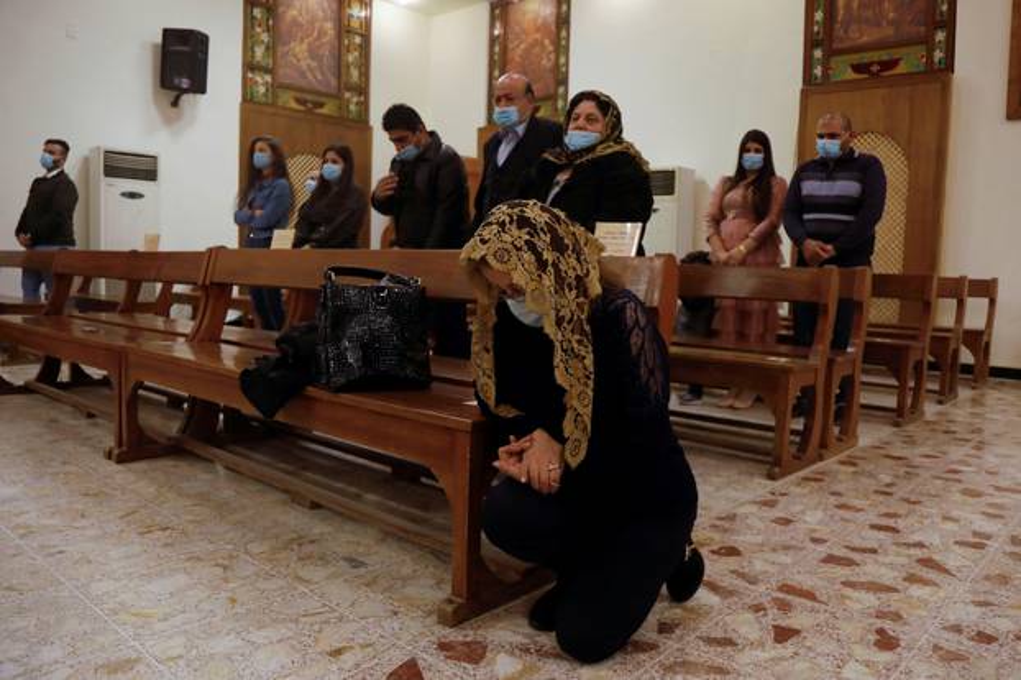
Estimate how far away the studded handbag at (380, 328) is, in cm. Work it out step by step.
Endpoints: (373, 269), (373, 390)
Actual size ≈ 30.0 cm
Size in the image = 390 - 269 = 121 px
Focal length ≈ 860 px
Distance = focal length * actual size / size in the image = 860 * 30.0 / 121 = 213.2 cm
